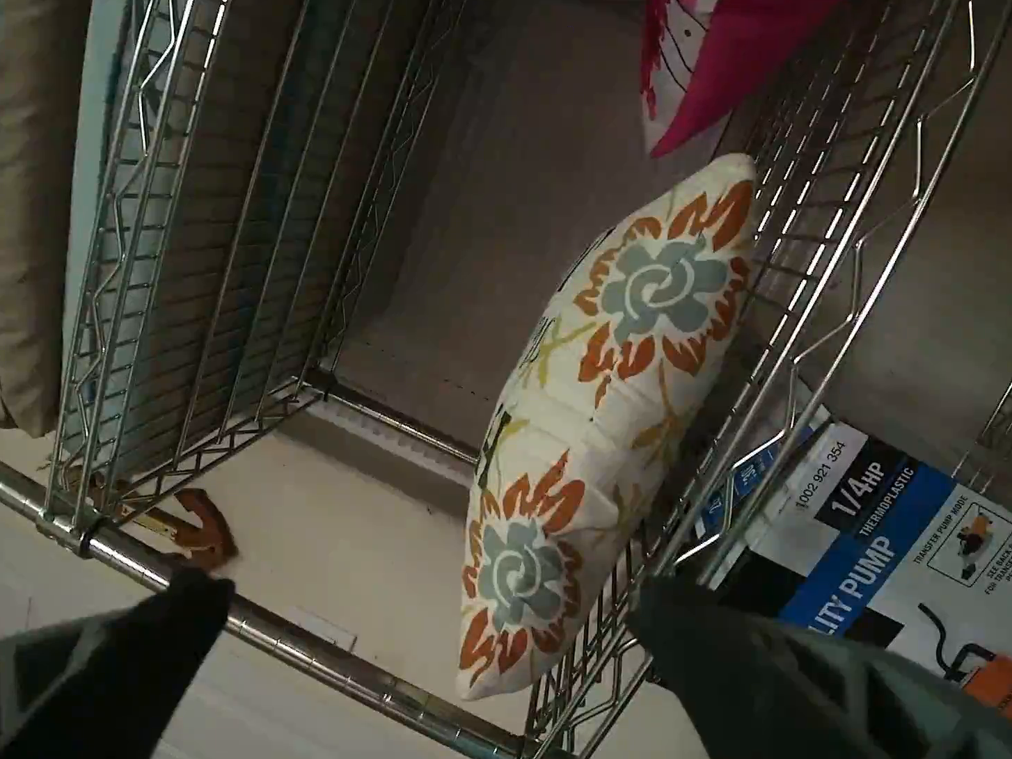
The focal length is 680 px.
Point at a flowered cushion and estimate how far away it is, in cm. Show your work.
Pixel: (615, 372)
Endpoints: (458, 678), (725, 156)
Size in pixels = √((725 − 458)² + (678 − 156)²) = 586 px
True size ≈ 31.1 cm
Depth = focal length × true size ÷ size in pixels = 680 × 31.1 ÷ 586 = 36.1 cm
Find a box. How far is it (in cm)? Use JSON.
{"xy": [875, 549], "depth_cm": 35.7}
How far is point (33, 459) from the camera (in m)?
1.088
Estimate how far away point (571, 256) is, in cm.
88.3
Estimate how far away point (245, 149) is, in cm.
47.1
